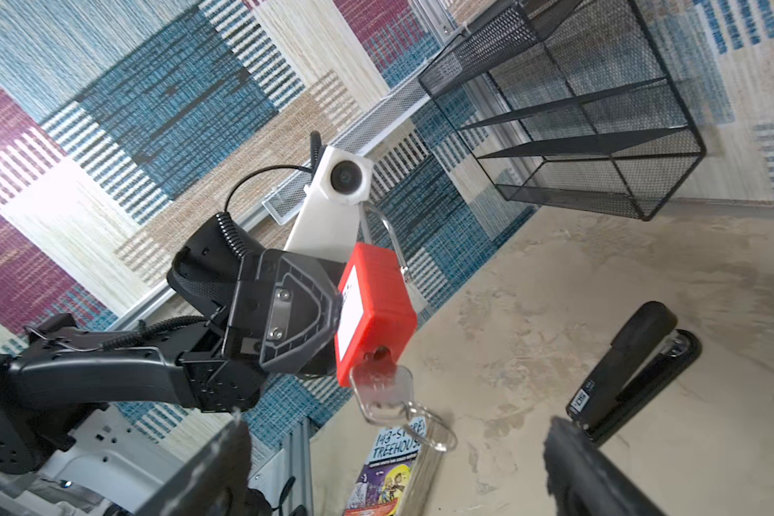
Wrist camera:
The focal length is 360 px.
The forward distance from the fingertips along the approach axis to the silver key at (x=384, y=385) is 3 centimeters.
